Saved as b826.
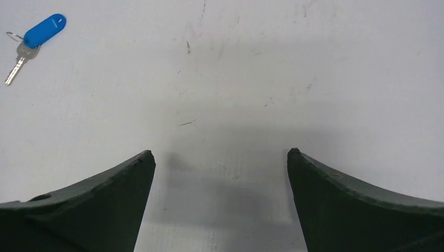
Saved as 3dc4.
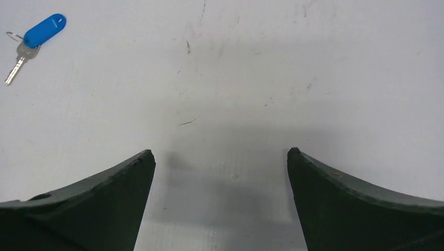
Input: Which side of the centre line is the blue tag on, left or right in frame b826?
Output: left
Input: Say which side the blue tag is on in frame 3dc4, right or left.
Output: left
